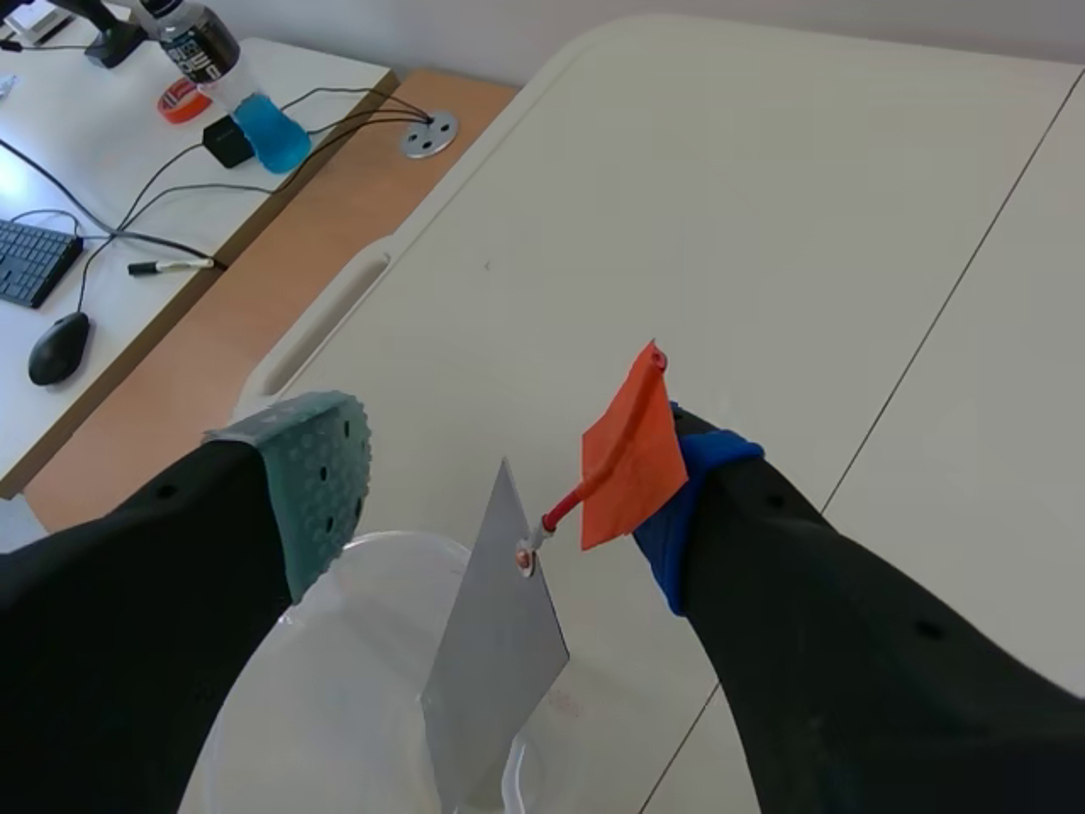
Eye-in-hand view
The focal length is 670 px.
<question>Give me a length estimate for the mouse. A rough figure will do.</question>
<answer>About 9 cm.</answer>
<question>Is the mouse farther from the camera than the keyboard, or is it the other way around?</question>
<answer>The keyboard.</answer>
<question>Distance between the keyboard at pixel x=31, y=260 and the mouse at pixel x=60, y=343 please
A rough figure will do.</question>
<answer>About 22 cm.</answer>
